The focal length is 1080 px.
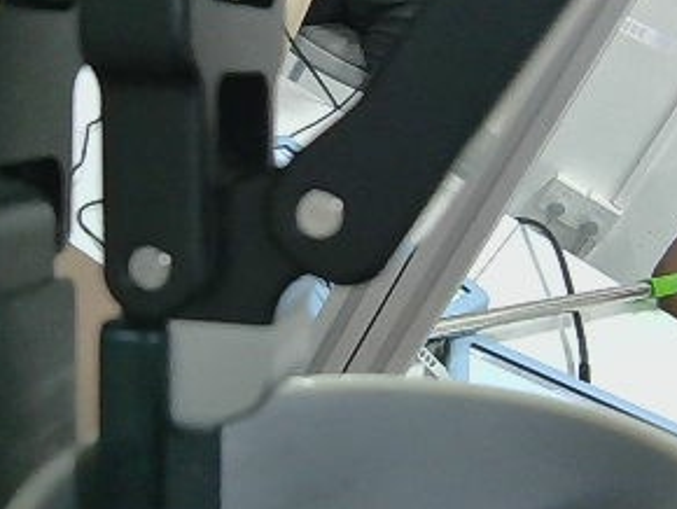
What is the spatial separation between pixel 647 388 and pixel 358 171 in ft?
3.586

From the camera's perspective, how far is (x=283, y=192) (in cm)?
11.3

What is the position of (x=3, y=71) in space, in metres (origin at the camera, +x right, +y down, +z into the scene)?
(-0.039, -0.022, 0.124)

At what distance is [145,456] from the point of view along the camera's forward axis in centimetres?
12.7

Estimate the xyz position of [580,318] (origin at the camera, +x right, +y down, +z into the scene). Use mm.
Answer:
(254, 67, 1159)

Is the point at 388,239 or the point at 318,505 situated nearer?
the point at 388,239

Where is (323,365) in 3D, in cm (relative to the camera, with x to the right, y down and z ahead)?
(-1.0, 6.7, 66.1)

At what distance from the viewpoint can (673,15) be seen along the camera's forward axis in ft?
7.786

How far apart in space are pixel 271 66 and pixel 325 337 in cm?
53.0

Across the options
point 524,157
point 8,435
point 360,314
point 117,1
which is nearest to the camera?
point 117,1

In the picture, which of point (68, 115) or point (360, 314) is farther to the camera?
point (360, 314)

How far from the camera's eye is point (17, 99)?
4.99 inches

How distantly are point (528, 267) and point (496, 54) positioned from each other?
1.179 meters

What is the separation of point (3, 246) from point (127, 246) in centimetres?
2.0

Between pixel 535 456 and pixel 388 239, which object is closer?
pixel 388 239

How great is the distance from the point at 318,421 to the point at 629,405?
93.7 cm

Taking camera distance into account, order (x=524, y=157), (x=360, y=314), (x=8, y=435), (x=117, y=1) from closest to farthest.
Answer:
(x=117, y=1), (x=8, y=435), (x=524, y=157), (x=360, y=314)

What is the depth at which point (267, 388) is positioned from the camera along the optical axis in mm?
124

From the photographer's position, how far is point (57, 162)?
0.137m

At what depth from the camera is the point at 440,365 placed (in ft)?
3.225

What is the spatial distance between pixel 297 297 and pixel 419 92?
0.028 m

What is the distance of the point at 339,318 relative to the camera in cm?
64.4

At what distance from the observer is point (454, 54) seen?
10.4 centimetres
